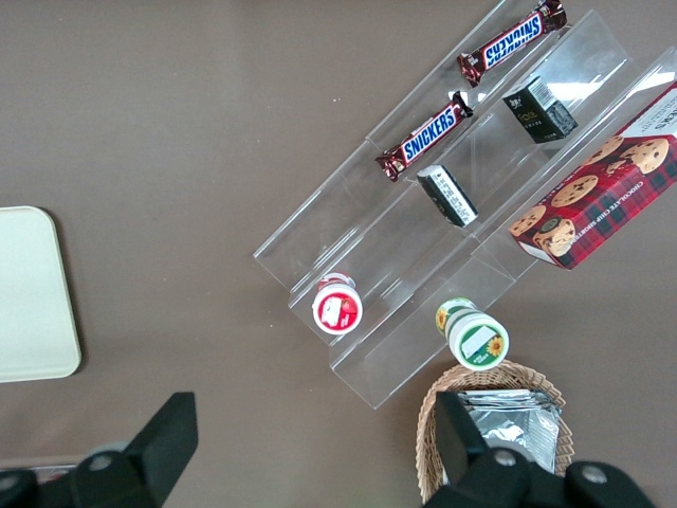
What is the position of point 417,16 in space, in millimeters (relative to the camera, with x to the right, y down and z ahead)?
(96, -310, 558)

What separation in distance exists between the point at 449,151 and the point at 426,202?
75mm

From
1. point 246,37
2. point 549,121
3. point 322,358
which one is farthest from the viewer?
point 322,358

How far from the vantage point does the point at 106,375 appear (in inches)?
24.78

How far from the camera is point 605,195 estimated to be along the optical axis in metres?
0.36

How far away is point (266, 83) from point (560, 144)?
38.6 cm

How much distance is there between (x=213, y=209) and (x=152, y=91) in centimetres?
17.1

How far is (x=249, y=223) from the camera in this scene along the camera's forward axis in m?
0.60

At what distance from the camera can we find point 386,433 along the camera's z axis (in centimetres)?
65.5

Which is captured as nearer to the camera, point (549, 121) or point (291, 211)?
point (549, 121)

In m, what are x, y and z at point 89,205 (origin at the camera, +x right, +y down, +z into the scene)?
(-0.355, -0.063, 0.586)

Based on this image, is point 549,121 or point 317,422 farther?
point 317,422

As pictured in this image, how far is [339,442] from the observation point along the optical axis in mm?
653

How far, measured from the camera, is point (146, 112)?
56.7 centimetres

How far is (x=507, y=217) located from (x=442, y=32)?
0.913 ft

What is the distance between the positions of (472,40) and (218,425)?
0.66 m

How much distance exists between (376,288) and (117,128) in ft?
1.37

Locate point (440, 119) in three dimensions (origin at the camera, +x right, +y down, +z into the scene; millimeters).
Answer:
(112, -155, 493)

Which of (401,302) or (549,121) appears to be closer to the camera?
(549,121)

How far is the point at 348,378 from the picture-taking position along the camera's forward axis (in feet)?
1.84

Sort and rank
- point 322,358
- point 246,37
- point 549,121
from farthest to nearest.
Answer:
point 322,358 → point 246,37 → point 549,121

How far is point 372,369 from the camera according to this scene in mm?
544

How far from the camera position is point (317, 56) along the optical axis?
1.844ft
